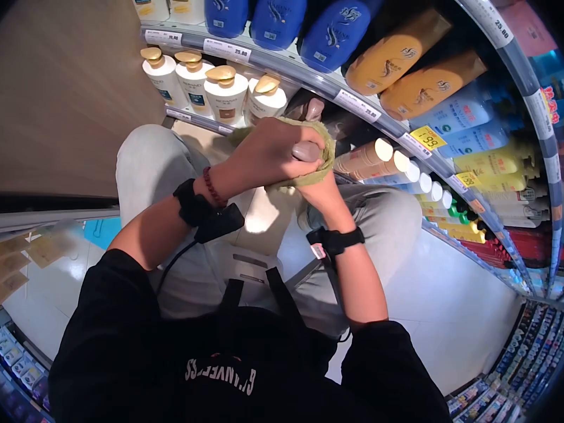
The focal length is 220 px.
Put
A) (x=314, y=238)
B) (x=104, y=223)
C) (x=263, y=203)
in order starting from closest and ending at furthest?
(x=314, y=238) < (x=104, y=223) < (x=263, y=203)

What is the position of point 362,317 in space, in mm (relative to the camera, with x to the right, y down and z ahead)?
(129, 165, 294)

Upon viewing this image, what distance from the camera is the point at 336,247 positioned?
1.025ft

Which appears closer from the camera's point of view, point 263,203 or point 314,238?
point 314,238

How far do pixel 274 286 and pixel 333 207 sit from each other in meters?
0.24

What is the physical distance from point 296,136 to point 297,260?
64.3 centimetres

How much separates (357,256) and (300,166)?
0.512 feet

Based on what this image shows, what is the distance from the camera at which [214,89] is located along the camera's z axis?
0.38 m

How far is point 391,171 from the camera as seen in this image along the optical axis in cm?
48.8

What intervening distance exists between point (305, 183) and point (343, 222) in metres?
0.09

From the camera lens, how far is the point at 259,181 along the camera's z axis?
238 mm

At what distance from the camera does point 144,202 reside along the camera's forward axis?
10.14 inches

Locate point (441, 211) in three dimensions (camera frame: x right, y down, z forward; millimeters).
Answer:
(534, 0, 581)

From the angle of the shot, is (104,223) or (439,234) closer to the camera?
(104,223)

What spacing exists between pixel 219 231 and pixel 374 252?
25.0 cm

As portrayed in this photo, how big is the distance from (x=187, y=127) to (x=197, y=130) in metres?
0.04

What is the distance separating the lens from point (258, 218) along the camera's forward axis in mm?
784

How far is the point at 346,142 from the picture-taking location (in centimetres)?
64.9

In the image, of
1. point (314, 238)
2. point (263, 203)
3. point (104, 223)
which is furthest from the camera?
point (263, 203)

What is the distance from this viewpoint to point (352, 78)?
307 millimetres

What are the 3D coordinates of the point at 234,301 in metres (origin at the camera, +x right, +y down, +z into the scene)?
(-0.089, 0.173, 0.381)

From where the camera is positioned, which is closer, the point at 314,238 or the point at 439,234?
the point at 314,238

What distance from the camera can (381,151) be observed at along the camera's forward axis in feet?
1.44
